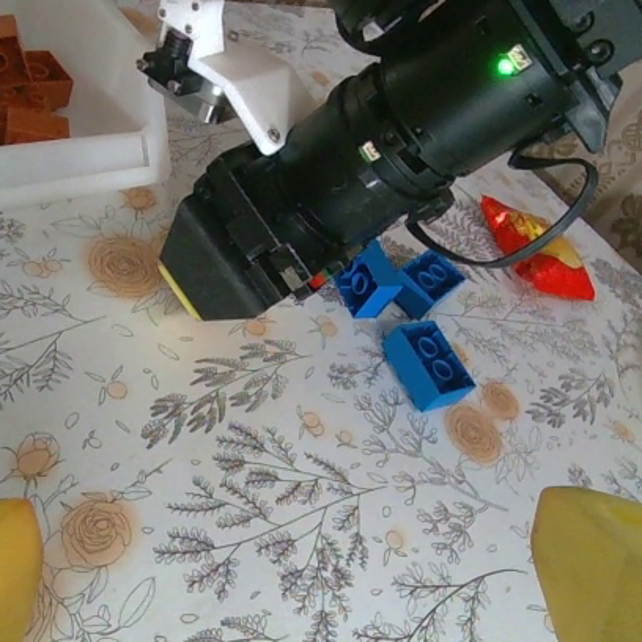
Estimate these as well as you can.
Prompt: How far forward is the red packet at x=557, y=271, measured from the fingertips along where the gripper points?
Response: 36.9 cm

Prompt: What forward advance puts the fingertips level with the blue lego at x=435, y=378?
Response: 22.2 cm

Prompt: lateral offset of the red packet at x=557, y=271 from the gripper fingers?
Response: right by 21.8 cm

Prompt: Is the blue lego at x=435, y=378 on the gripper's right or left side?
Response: right

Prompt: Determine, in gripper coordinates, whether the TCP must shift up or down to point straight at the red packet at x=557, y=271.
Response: down

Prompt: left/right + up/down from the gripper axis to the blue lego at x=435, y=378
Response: right by 8.8 cm, down by 11.8 cm

